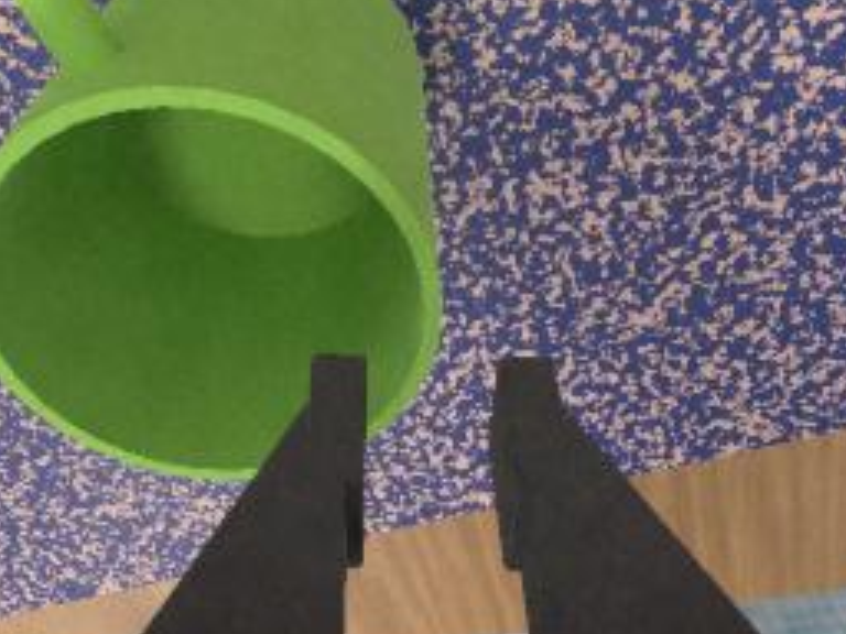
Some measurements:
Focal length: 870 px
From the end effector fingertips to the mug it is 12.2 centimetres.
